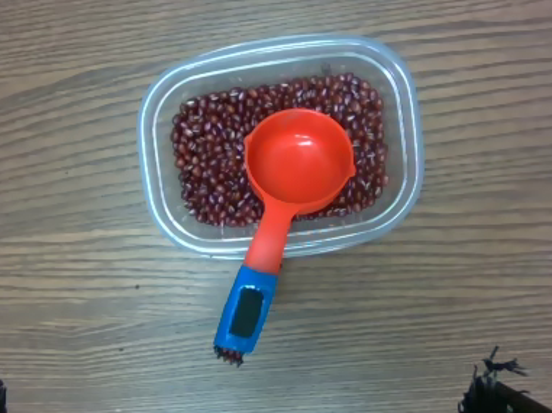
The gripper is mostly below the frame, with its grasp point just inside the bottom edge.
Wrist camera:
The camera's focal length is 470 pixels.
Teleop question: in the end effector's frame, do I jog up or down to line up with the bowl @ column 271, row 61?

up

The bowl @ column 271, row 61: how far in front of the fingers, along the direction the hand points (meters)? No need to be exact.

around 0.21 meters

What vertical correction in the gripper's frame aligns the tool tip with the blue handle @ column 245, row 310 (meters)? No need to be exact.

down: 0.08 meters

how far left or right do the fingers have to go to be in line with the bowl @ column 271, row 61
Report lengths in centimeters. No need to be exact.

right: 2 centimeters

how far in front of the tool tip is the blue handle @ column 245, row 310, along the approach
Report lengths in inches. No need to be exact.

around 6 inches

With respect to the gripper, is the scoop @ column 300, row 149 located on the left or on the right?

right

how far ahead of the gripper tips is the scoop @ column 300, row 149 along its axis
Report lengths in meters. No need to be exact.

around 0.21 meters

